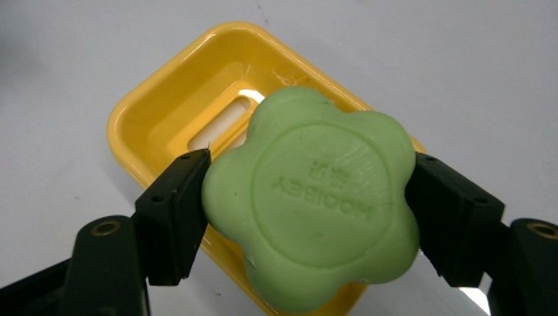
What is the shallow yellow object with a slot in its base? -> It looks like a plastic soap dish.
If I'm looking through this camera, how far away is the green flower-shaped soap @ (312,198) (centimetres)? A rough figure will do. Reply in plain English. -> The distance between the lens and the green flower-shaped soap @ (312,198) is 7cm.
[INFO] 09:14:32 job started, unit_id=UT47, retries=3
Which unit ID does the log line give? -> UT47
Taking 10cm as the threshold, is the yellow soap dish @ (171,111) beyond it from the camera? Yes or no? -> Yes
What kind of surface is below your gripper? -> A plain, pale grey-white surface.
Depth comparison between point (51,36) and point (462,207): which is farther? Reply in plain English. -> Looking at point (51,36) and point (462,207), the one further back is point (51,36).
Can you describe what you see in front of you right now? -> My black gripper fingers are on either side of a green, flower-shaped bar of soap with lettering pressed into its top. Beneath it is a yellow rectangular dish with rounded corners, on a plain pale surface.
